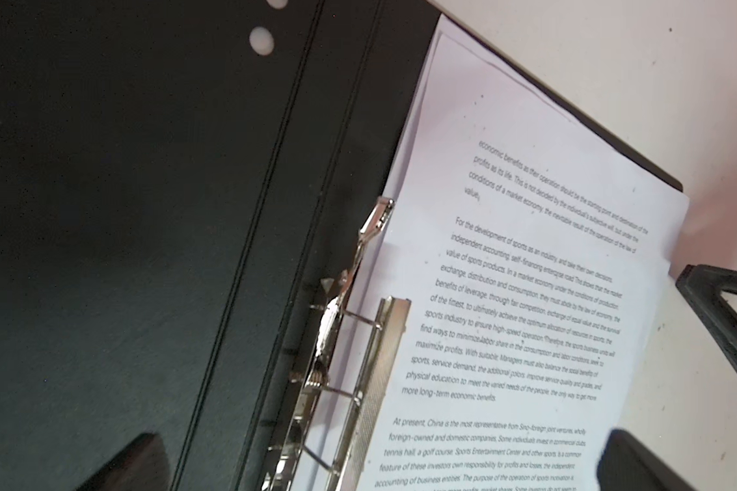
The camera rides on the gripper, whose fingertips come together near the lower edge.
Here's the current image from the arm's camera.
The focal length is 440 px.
### Which way is the folder from the gripper, left or right? Tell me briefly.
Left, judging by the image.

### In this picture, how far from the camera is the metal spine clip (mm)? Tell me briefly.
Maybe 157 mm.

### Quick one: is the metal spine clip leftward of the tool tip? Answer yes or no.
Yes

### How far back from the lens is the folder (mm)? Tell me briefly.
About 119 mm from the camera.

